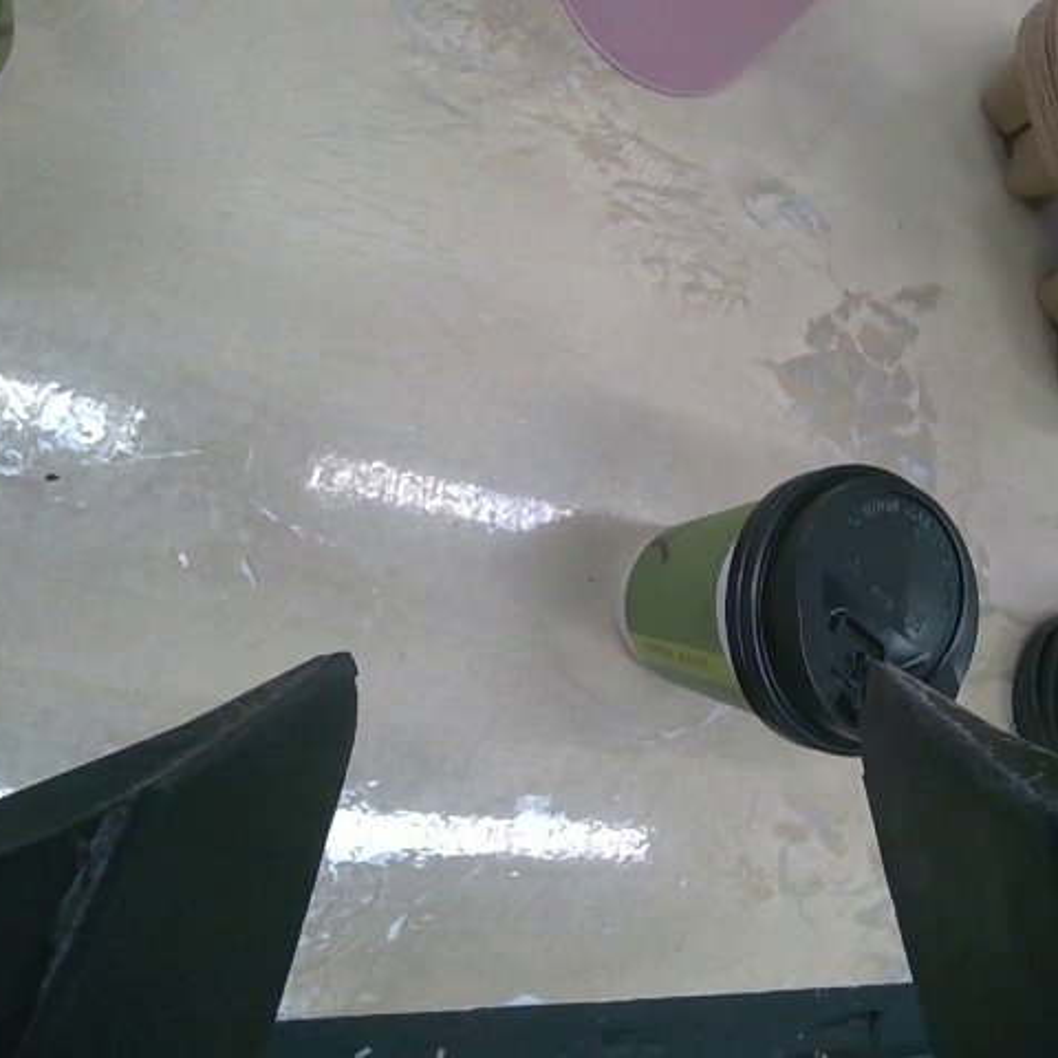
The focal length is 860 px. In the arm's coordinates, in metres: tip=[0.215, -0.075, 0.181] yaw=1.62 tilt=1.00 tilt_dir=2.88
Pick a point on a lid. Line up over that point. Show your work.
Lid: at (869, 574)
Going straight down, the gripper lands at: (407, 644)
Error right in the picture ≈ 0.111 m
Error up in the picture ≈ 0.024 m
Picture right, in the arm's axes = (cos(yaw), sin(yaw)) = (cos(1.62), sin(1.62)) = (-0.049, 0.999)
Picture up, in the arm's axes = (-sin(yaw), cos(yaw)) = (-0.999, -0.049)
Move = error right * picture right + error up * picture up = 0.111 * (-0.049, 0.999) + 0.024 * (-0.999, -0.049) = (-0.029, 0.110) m
New position = tip + move = (0.215, -0.075) + (-0.029, 0.110) = (0.186, 0.035) m
Distance to move = sqrt((-0.029)^2 + 0.110^2) = 0.114 m
Lined up already (within 0.02 m)? 0.114 >= 0.02, so no
